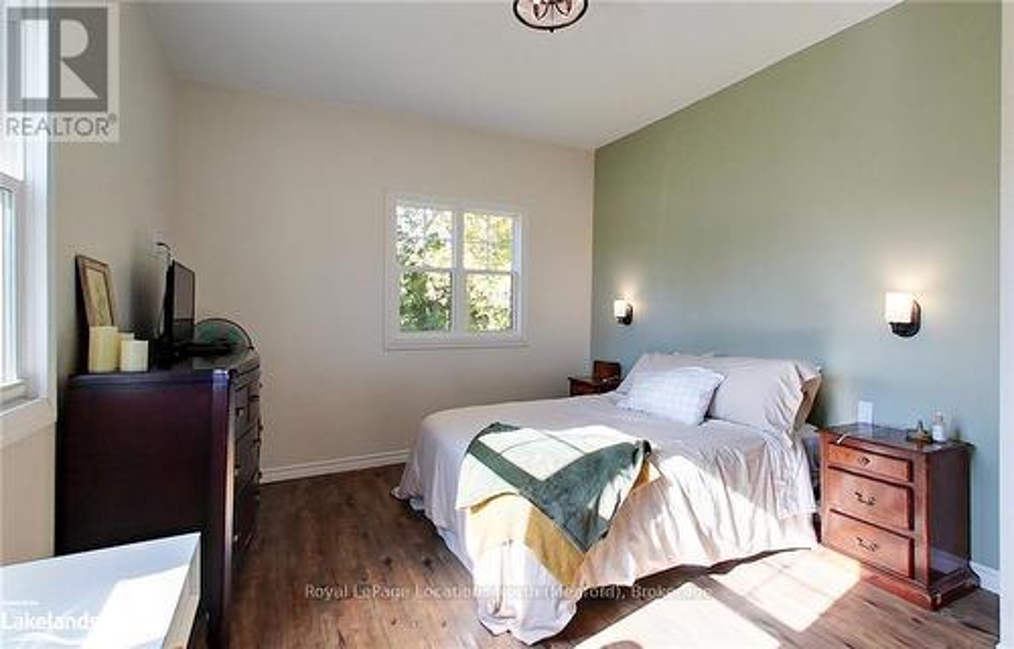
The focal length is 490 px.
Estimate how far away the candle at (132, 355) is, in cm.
173.2
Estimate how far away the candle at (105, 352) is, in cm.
170.8
